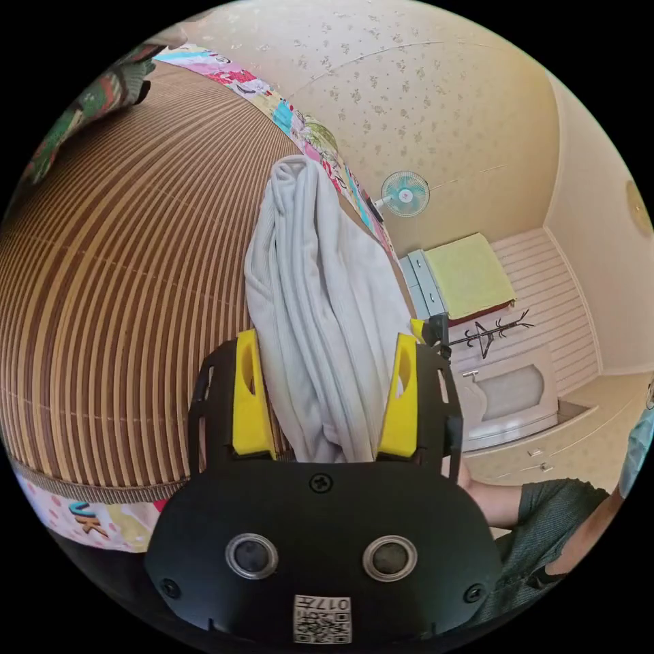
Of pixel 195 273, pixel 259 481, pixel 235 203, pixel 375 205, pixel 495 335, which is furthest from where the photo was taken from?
pixel 495 335

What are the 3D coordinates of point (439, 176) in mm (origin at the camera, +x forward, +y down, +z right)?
(1218, -1423, 1007)

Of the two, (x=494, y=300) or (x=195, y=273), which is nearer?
(x=195, y=273)

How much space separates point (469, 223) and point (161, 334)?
2.75 m

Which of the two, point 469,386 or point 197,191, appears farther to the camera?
point 469,386

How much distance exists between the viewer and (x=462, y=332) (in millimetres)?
2090

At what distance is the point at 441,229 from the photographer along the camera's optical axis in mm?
1827

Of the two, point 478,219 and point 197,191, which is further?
point 478,219

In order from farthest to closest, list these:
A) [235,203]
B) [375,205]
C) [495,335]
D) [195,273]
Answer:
[495,335] > [375,205] > [235,203] > [195,273]

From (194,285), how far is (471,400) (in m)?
2.78

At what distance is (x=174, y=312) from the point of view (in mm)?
125

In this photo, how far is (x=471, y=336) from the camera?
1.93 metres

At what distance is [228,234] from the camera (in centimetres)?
18.6

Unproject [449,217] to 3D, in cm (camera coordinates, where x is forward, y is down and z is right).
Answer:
(166.2, -129.2, 135.0)

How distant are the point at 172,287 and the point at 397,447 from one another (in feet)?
0.61

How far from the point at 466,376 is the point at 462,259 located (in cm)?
145.5

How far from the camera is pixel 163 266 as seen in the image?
0.12 metres

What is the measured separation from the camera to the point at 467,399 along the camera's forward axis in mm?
1974

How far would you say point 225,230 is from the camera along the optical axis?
184 mm

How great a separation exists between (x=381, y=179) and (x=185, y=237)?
179.6cm

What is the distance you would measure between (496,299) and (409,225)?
130.9cm

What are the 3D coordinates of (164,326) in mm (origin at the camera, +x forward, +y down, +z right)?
(116, -5, -126)

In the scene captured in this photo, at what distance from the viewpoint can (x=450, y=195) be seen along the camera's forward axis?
138.5 centimetres
